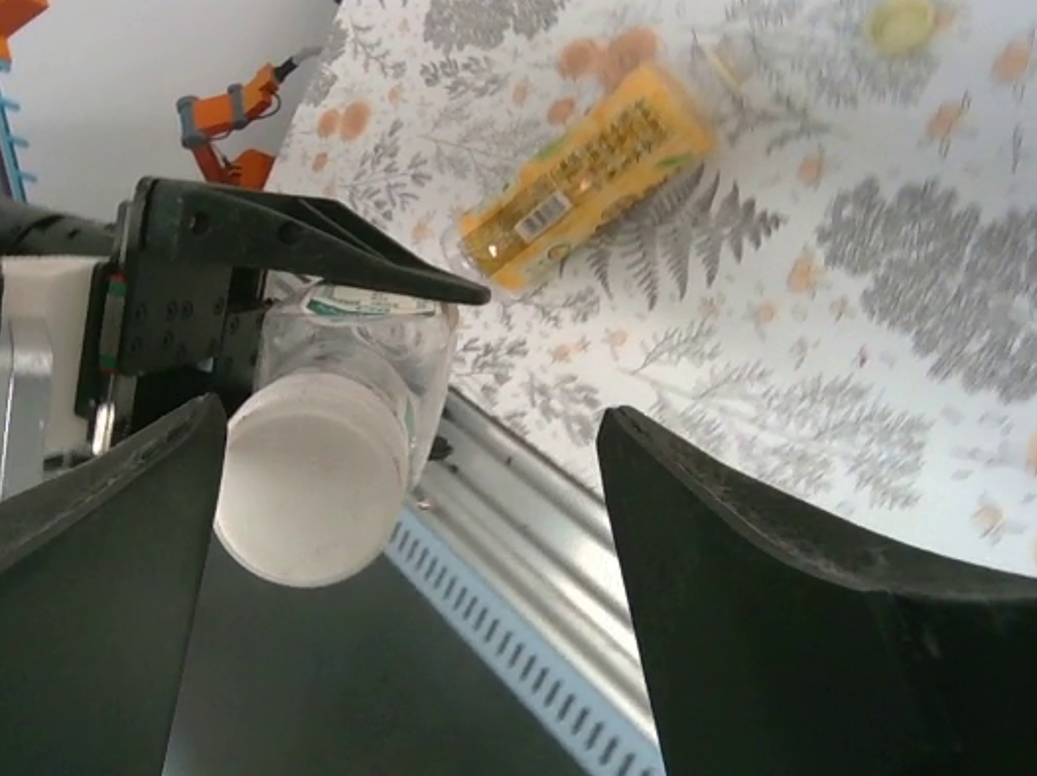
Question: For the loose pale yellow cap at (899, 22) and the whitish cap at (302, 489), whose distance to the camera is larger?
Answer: the loose pale yellow cap

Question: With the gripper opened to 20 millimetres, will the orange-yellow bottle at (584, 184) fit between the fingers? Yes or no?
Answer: no

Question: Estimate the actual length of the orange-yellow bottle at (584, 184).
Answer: 160 millimetres

